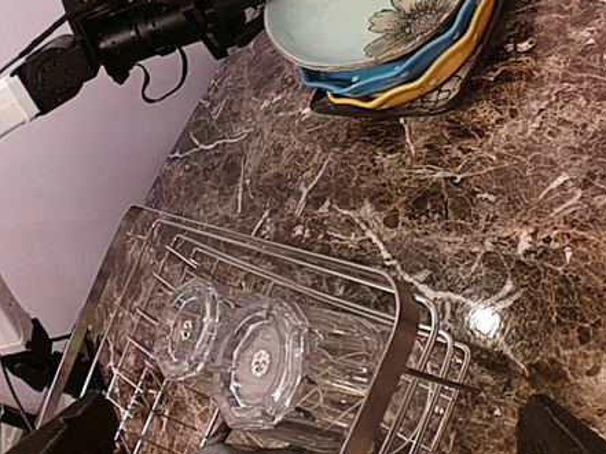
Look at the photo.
which one is more distant the point at (440, 350) or the point at (357, 194)
Options: the point at (440, 350) | the point at (357, 194)
-> the point at (357, 194)
how far between the point at (440, 350) and the point at (316, 39)
Options: 100.6 cm | 27.8 cm | 65.5 cm | 42.7 cm
-> 27.8 cm
What distance is there between the point at (355, 99) and the point at (498, 399)?
Options: 17.8 cm | 12.1 cm | 26.0 cm | 8.3 cm
-> 26.0 cm
What distance separates the point at (355, 99) from the camera?
Options: 38.3 cm | 60.4 cm
-> 38.3 cm
Measure the straight-line distance from the point at (357, 194) to the point at (256, 24).
Options: 19.8 cm | 11.2 cm
-> 19.8 cm
What distance separates the point at (316, 39) from the camera?
Options: 24.6 cm | 39.2 cm
-> 39.2 cm
